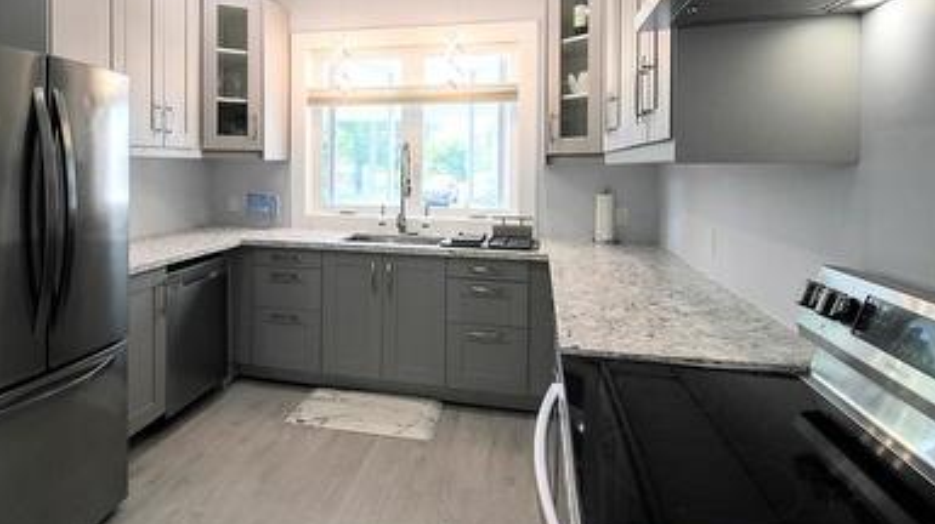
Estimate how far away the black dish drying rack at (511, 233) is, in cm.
336.5
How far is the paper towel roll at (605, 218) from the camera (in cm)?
336.1
